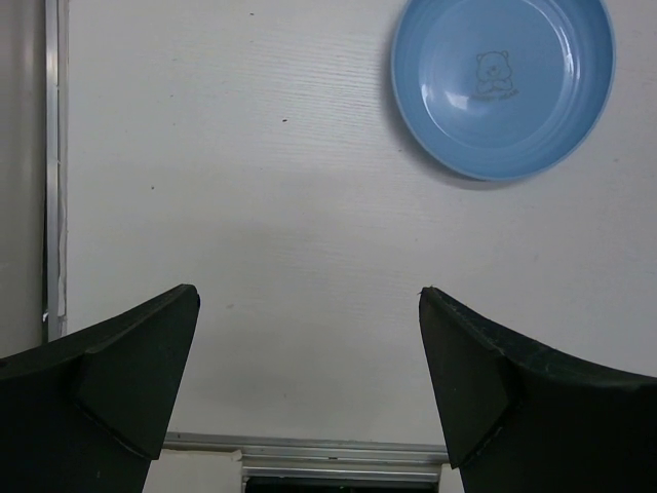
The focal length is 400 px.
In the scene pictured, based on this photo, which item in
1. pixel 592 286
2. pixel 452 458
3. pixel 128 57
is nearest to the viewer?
pixel 452 458

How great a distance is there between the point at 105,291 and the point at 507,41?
1.447ft

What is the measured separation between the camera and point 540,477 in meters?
0.069

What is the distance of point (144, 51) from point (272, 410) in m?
0.358

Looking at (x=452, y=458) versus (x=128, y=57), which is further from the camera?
(x=128, y=57)

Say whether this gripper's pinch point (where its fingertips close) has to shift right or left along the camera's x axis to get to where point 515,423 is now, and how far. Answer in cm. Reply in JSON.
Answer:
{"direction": "right", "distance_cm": 4.1}

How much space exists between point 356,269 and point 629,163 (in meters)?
0.285

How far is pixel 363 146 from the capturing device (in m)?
0.374

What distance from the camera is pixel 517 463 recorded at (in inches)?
2.90

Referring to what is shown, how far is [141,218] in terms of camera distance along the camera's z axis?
0.374m

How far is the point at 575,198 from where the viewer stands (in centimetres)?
39.0

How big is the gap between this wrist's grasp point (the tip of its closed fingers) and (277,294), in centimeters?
24.3

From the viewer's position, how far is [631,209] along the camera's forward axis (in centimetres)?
39.4

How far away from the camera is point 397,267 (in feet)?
1.281

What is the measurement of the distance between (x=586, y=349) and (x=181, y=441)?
0.425 m

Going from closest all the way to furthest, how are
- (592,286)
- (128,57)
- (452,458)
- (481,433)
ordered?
(481,433), (452,458), (128,57), (592,286)

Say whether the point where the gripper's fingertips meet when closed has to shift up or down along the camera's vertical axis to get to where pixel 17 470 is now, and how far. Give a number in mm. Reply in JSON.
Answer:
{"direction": "down", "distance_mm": 20}

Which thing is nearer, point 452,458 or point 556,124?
point 452,458

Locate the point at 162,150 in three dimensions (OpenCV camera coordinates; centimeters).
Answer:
(-14.4, -9.1, 36.6)

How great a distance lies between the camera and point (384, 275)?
39.1cm

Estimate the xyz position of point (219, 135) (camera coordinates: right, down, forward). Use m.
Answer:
(-0.093, -0.105, 0.367)

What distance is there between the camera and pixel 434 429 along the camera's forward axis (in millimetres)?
415

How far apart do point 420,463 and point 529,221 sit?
27.3 centimetres

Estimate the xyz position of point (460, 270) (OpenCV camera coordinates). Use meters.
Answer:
(0.137, 0.020, 0.394)

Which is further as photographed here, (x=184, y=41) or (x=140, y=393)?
(x=184, y=41)

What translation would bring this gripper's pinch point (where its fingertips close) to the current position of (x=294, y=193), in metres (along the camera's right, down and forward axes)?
(-0.019, -0.070, 0.227)

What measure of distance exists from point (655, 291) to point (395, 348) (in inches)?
10.72
